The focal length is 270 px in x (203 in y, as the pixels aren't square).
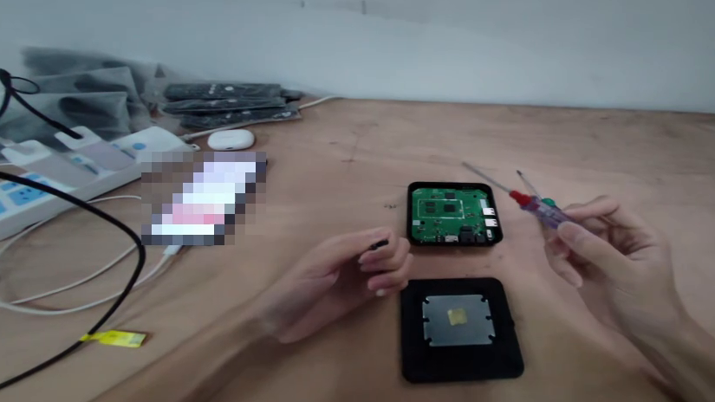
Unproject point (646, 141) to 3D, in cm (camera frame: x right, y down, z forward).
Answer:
(50.4, -13.6, 37.4)

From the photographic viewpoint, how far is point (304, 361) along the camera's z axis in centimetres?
26.3

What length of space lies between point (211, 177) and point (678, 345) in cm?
50.4

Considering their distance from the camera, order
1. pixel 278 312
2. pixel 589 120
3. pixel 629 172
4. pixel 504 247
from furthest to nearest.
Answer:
pixel 589 120, pixel 629 172, pixel 504 247, pixel 278 312

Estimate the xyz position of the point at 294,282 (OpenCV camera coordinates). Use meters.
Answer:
(-0.042, 0.077, 0.215)

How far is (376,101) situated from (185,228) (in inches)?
15.25

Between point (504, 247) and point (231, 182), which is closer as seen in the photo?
point (504, 247)

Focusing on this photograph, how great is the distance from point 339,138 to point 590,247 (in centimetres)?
38.1

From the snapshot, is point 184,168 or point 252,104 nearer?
point 184,168

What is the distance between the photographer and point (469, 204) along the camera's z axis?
12.88 inches

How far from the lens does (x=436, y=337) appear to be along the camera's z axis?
24.5 centimetres

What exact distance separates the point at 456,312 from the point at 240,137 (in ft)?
1.36

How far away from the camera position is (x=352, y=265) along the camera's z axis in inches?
9.76

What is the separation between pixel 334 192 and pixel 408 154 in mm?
136

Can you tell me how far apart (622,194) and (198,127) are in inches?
25.42

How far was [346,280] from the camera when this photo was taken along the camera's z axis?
0.812ft

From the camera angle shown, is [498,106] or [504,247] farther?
[498,106]

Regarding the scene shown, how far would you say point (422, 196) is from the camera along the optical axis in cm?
34.7

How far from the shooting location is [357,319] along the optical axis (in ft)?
0.91

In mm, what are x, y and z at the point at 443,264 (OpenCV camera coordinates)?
(96, 92, 293)

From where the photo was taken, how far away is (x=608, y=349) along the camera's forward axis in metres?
0.22

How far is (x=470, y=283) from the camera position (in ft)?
0.90

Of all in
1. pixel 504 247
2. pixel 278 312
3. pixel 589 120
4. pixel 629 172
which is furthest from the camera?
pixel 589 120
